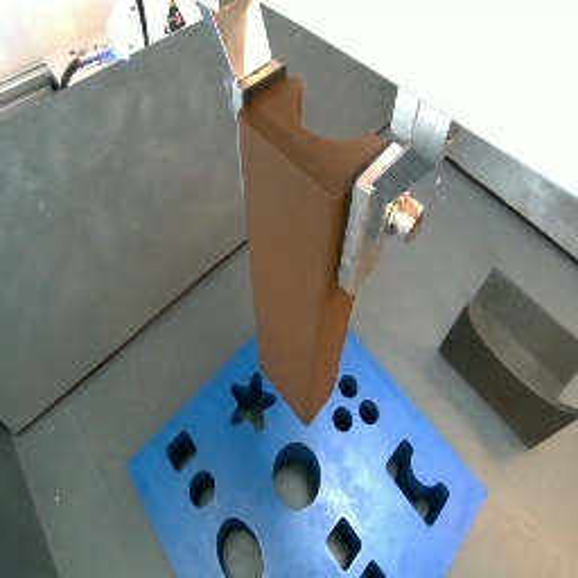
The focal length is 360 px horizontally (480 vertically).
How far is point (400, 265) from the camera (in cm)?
47.7
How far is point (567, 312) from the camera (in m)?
0.449
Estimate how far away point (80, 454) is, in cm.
36.3
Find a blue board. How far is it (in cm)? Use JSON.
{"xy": [450, 533], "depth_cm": 29.2}
